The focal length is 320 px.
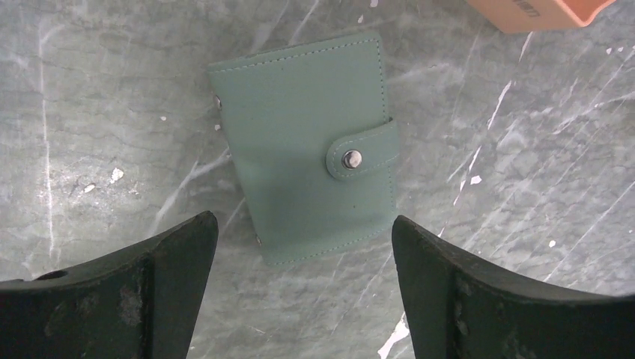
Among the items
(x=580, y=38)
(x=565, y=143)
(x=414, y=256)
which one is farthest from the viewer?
(x=565, y=143)

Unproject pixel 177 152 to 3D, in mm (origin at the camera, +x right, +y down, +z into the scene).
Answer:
(-64, -14, 149)

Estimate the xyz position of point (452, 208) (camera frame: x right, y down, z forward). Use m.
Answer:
(0.090, 0.018, 0.213)

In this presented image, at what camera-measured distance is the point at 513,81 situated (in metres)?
0.194

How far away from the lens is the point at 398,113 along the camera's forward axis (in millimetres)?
178

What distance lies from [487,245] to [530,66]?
0.408 feet

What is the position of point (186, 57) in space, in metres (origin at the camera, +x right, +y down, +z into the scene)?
(-0.055, -0.053, 0.137)

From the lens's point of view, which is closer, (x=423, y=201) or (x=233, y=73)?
(x=233, y=73)

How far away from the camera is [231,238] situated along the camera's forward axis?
0.563 ft

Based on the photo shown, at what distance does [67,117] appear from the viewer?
0.131 metres

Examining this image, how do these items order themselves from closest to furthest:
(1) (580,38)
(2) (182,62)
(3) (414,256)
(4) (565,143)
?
(3) (414,256) → (2) (182,62) → (1) (580,38) → (4) (565,143)

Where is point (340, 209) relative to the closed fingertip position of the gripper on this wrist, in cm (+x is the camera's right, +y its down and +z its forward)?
(1.8, -0.3, 2.0)

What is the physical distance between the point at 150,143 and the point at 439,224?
0.582ft

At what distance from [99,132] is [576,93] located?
0.279 metres

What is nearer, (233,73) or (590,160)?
(233,73)

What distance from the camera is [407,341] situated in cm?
24.4

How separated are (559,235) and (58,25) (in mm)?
342

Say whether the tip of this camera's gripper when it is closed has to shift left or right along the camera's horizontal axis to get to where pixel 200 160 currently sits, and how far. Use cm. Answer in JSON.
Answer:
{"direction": "left", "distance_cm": 4.9}

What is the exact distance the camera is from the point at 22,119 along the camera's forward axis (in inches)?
4.99

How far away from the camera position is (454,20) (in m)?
0.169

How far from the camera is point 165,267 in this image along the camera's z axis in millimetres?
98

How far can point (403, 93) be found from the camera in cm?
17.4

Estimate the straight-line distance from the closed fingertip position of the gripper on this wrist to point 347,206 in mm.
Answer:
30

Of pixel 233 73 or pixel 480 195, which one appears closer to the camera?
pixel 233 73

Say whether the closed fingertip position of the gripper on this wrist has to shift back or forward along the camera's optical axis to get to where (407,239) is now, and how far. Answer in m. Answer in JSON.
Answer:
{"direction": "back", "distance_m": 0.027}

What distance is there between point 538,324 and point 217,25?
14.6 cm

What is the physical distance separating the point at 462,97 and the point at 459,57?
2.3cm
